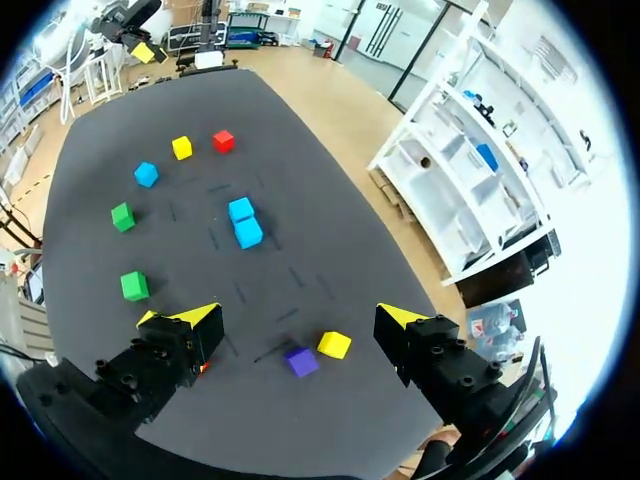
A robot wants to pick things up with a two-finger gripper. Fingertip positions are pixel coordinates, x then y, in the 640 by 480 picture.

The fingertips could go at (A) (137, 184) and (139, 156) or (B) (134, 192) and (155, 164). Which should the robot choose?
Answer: B

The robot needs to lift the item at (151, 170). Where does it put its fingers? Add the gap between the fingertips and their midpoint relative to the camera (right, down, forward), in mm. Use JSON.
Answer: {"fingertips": [[133, 175], [159, 186]], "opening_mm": 72, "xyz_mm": [-283, -92, 287]}

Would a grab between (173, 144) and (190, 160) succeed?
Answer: Yes

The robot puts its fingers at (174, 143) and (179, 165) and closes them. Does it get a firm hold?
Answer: Yes

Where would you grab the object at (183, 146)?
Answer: [[170, 156], [193, 146]]

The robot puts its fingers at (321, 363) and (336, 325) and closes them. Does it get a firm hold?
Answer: Yes

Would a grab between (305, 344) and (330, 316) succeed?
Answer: No

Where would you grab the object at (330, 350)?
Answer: [[324, 322], [339, 366]]

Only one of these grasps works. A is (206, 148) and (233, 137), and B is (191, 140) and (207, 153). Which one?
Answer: A

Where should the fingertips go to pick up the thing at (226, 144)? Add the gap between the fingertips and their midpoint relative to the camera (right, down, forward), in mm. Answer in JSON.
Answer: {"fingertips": [[211, 139], [236, 150]], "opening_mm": 65, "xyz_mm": [-163, -175, 373]}

